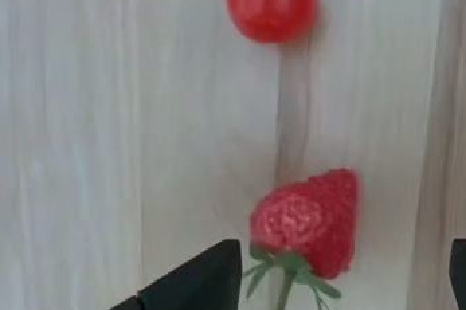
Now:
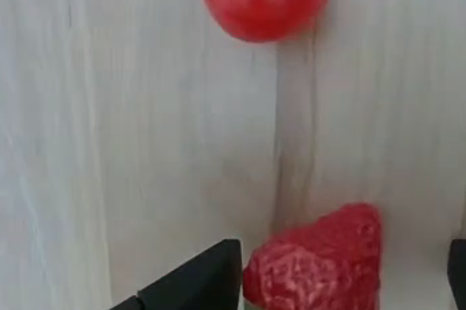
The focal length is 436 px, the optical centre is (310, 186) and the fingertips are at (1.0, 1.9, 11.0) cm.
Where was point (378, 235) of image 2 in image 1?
[354, 191]
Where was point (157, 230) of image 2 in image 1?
[181, 199]
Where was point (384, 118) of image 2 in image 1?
[360, 104]
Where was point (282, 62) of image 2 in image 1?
[284, 61]
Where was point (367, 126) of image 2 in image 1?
[347, 110]
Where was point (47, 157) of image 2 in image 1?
[97, 135]
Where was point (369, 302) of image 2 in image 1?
[345, 237]
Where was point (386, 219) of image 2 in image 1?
[361, 181]
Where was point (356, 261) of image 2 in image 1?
[336, 204]
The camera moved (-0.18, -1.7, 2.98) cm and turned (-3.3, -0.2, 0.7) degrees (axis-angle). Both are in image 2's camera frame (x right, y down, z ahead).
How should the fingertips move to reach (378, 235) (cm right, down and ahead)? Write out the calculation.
Match in image 1: (354, 191)
Lens distortion: small
Corrected for the turn = (354, 191) rotated by (3.3, 0.2, -0.7) degrees = (355, 165)
Shift in y = 165 − 235 = -70 px
Pixels from centre = 165 − 186 = -21 px
Depth = (focal length × move down − pixels from centre × move ahead) / shift = (436 × (-1.7) − (-21) × 2.98) / (-70) = (-741.2 − (-62.58)) / (-70) = -678.62 / (-70) = 9.7 cm
Right of the camera = (x − centre x) × depth / focal length = (378 − 310) × 9.7 / 436 = 1.5 cm
Down from the camera = (y − centre y) × depth / focal length = (235 − 186) × 9.7 / 436 = 1.1 cm
Offset = (right, down, depth) − fingertips = (1.5, 1.1, 9.7) − (1.0, 1.9, 11.0) = (0.5, -0.8, -1.3) cm
Between the fingers? maybe
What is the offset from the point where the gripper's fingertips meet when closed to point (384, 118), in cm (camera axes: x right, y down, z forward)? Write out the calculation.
Match in image 1: (360, 104)
Lens distortion: small
Corrected for the turn = (360, 104) rotated by (3.3, 0.2, -0.7) degrees = (361, 77)
Shift in y = 77 − 118 = -41 px
Pixels from centre = 77 − 186 = -109 px
Depth = (focal length × move down − pixels from centre × move ahead) / shift = (436 × (-1.7) − (-109) × 2.98) / (-41) = (-741.2 − (-324.82)) / (-41) = -416.38 / (-41) = 10.2 cm
Right of the camera = (x − centre x) × depth / focal length = (384 − 310) × 10.2 / 436 = 1.7 cm
Down from the camera = (y − centre y) × depth / focal length = (118 − 186) × 10.2 / 436 = -1.6 cm
Offset = (right, down, depth) − fingertips = (1.7, -1.6, 10.2) − (1.0, 1.9, 11.0) = (0.7, -3.5, -0.8) cm
Between the fingers? no
